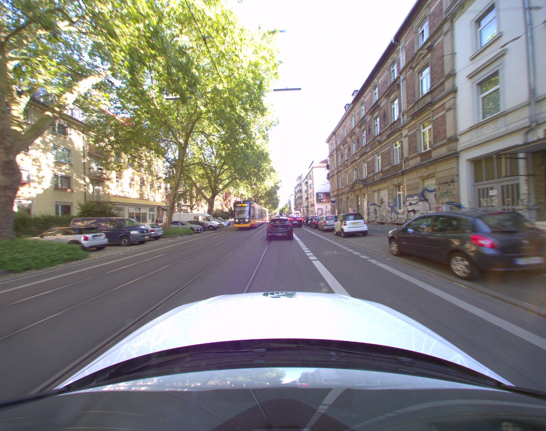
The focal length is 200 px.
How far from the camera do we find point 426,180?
14289 mm

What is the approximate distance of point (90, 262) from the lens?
29.1ft

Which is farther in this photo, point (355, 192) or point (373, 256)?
point (355, 192)

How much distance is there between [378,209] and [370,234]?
947 centimetres

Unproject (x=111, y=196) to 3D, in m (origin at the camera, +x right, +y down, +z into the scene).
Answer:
(-21.63, -2.27, 26.77)

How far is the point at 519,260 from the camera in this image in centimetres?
402

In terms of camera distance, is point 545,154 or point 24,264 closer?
point 24,264

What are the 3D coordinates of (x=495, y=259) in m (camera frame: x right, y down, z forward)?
(4.36, 0.89, 4.07)

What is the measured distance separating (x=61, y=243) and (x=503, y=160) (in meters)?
19.2

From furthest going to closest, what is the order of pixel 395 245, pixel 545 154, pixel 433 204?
pixel 433 204
pixel 545 154
pixel 395 245

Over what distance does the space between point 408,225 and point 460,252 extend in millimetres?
1959

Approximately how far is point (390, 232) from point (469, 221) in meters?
2.89

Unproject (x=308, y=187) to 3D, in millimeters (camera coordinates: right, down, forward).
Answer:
(10779, -9048, 70496)

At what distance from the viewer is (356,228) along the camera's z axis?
12695 mm

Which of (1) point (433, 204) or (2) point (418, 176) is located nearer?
(1) point (433, 204)

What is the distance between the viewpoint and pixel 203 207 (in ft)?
195

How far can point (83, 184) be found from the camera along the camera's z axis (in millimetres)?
23002

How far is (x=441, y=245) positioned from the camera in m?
5.03

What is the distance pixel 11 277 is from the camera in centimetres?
677

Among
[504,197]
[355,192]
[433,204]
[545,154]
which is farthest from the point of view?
[355,192]

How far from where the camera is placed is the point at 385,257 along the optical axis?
23.1 feet

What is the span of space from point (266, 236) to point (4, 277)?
39.1 ft

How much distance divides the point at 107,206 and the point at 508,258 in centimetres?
3427
